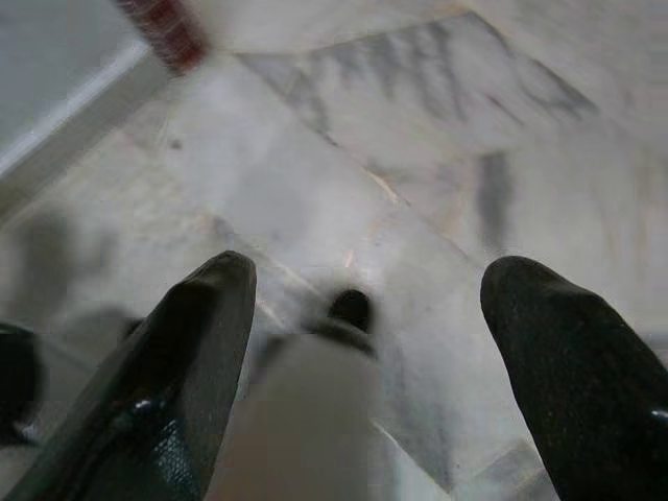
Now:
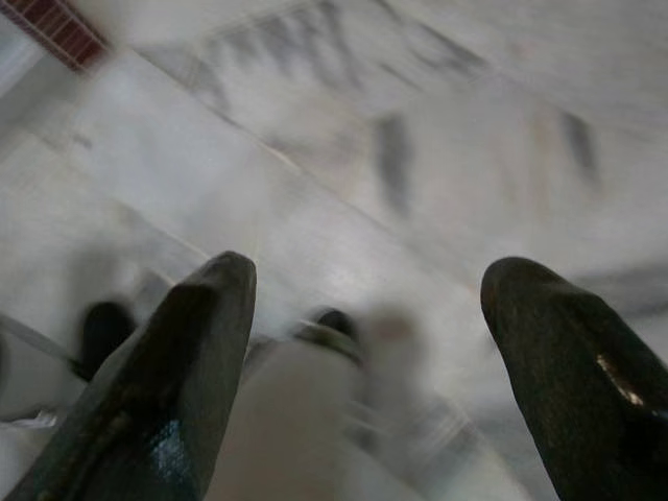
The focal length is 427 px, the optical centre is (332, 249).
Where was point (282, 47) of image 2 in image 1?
[388, 68]
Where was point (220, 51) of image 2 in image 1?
[324, 65]
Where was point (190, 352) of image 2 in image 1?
on the gripper
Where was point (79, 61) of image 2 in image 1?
[180, 61]
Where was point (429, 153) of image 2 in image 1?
[530, 195]
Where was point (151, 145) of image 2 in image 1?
[246, 155]
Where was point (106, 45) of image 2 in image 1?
[207, 47]
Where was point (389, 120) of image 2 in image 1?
[492, 156]
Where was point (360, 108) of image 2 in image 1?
[463, 140]
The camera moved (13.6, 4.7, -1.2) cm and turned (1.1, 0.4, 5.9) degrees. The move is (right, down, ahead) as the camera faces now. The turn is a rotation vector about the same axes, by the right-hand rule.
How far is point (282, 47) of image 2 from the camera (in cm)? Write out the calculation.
Same point in image 1: (388, 68)
Lens distortion: small
Without the rotation = (388, 68) rotated by (-1.1, -0.4, -5.9) degrees = (366, 73)
Parallax in x = 366 - 282 = 84 px
Pixels from centre = 366 - 332 = 34 px
Depth = (focal length * move right - pixels from centre * move ahead) / parallax = (427 * 13.6 - 34 * (-1.2)) / 84 = (5807.2 - (-40.8)) / 84 = 5848 / 84 = 69.6 cm
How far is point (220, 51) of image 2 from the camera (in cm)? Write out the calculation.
Same point in image 1: (324, 65)
Lens distortion: small
Without the rotation = (324, 65) rotated by (-1.1, -0.4, -5.9) degrees = (303, 77)
Parallax in x = 303 - 220 = 83 px
Pixels from centre = 303 - 332 = -29 px
Depth = (focal length * move right - pixels from centre * move ahead) / parallax = (427 * 13.6 - (-29) * (-1.2)) / 83 = (5807.2 - 34.8) / 83 = 5772.4 / 83 = 69.5 cm
